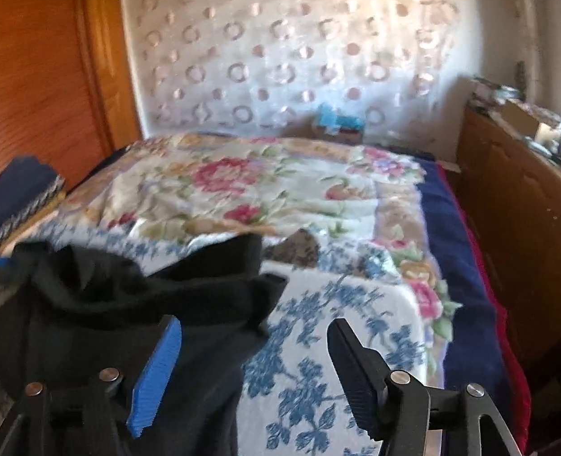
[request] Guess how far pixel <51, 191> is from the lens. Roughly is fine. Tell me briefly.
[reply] 13in from the camera.
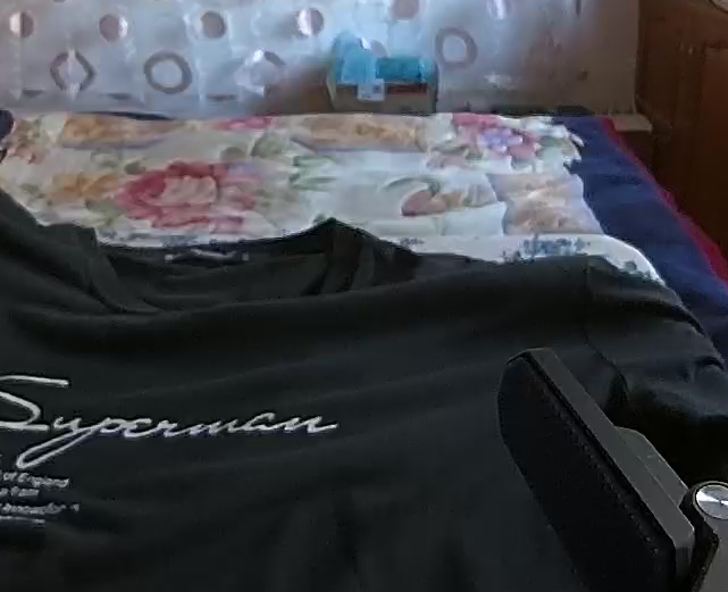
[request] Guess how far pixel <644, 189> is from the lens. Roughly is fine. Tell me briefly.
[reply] 48in from the camera.
